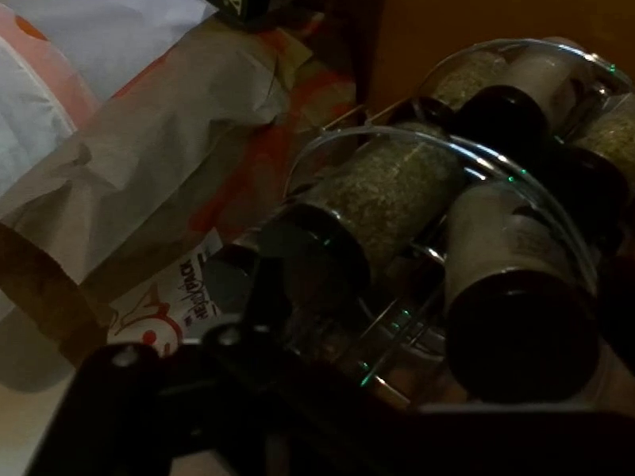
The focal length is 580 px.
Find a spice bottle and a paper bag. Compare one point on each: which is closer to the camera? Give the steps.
Spice bottle: at (522, 332), depth ~ 16.8 cm
Paper bag: at (166, 176), depth ~ 31.3 cm
Compare the depths: 16.8 < 31.3
Closer to the camera: spice bottle
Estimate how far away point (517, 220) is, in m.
0.204
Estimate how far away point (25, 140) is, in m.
0.376
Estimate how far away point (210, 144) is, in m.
0.337
